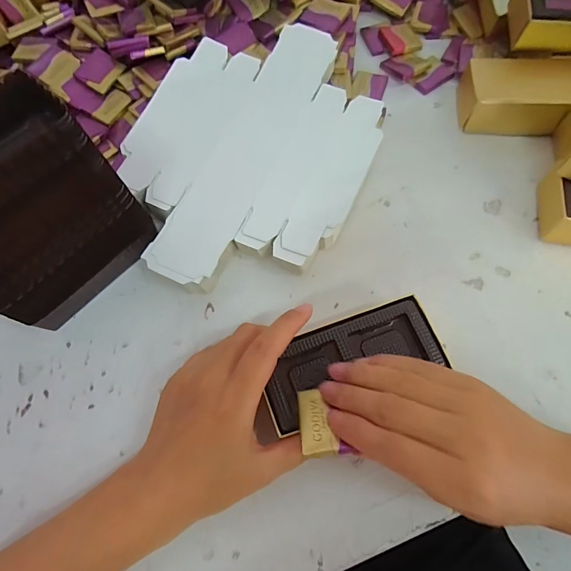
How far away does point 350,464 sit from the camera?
238 millimetres

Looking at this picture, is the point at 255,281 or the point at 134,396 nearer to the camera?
the point at 134,396

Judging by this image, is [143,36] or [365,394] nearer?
[365,394]

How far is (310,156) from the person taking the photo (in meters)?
0.300

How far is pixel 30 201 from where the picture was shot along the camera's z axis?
200 millimetres

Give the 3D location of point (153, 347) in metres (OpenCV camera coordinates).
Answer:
(-0.097, 0.046, 0.272)

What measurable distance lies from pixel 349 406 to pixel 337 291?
10.4cm

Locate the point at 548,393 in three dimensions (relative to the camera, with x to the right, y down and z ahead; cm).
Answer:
(17.6, 7.2, 24.8)

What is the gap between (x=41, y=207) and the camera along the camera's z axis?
0.207 meters

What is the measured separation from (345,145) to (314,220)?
7.5cm

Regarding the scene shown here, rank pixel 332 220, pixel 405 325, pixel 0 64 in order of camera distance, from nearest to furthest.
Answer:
pixel 405 325
pixel 332 220
pixel 0 64

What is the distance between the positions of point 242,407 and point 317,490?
3.35 inches

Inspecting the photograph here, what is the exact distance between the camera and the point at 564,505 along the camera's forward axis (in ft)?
0.581

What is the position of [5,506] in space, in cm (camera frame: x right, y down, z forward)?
(-17.9, 14.1, 23.7)

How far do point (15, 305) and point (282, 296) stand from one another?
6.97 inches

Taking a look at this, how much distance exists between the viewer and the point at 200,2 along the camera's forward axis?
370 mm

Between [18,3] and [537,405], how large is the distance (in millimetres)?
595

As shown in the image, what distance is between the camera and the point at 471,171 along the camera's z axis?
1.040ft

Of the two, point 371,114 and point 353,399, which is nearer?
point 353,399

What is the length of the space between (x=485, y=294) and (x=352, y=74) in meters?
0.244

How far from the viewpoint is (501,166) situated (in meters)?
0.319

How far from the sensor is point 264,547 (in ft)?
0.730

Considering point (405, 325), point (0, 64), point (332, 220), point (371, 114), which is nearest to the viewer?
point (405, 325)
